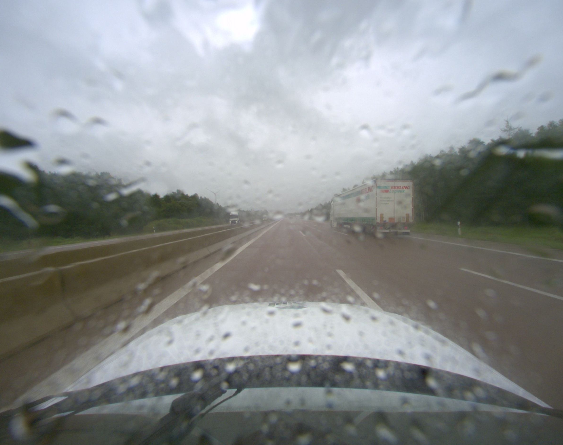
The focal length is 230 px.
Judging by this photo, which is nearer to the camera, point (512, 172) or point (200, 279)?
point (200, 279)

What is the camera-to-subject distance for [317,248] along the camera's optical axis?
35.4 feet

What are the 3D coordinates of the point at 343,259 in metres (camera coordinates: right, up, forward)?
(2.14, -1.28, 8.05)

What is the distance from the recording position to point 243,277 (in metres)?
5.82

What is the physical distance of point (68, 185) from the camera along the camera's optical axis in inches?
1897

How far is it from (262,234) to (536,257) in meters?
16.7

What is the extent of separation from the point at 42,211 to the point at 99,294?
62493 millimetres

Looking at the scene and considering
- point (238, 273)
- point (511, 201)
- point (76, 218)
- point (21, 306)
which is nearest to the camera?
point (21, 306)

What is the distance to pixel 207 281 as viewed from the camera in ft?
18.7

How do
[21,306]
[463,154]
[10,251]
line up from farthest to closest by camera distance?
[463,154] → [10,251] → [21,306]

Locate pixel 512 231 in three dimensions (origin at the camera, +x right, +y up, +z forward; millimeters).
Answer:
(22786, -860, 22490)

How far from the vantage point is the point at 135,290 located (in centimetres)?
473

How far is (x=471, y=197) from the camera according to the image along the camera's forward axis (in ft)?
108

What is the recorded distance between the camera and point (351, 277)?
5.85 metres

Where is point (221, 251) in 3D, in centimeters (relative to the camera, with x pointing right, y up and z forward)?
(-272, -129, 1052)

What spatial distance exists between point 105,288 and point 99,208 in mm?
64164

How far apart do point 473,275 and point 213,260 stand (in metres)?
7.61

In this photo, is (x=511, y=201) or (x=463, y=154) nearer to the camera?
(x=511, y=201)

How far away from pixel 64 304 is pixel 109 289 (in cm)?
75

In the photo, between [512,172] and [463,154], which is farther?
[463,154]

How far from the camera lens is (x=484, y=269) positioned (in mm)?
6007

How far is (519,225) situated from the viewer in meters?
27.3

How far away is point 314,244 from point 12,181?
2361 inches
